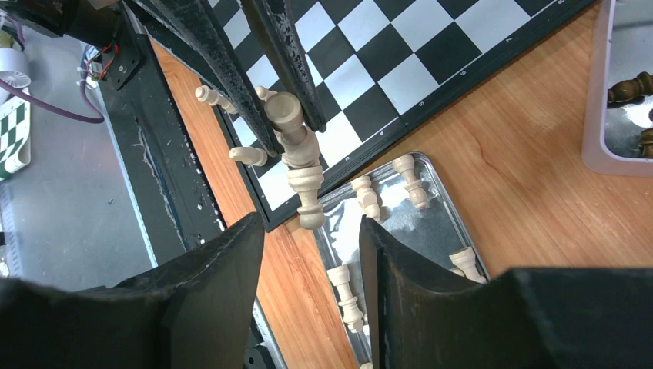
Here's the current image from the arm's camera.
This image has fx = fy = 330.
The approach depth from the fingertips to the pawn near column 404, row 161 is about 0.10 m.
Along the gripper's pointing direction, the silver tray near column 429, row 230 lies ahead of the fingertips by 0.06 m.
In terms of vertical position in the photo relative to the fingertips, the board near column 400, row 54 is further up.
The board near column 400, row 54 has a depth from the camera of 0.26 m.
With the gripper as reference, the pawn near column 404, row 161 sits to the right.
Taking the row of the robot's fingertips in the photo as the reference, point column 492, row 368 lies below it.
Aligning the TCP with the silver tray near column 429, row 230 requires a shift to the right.
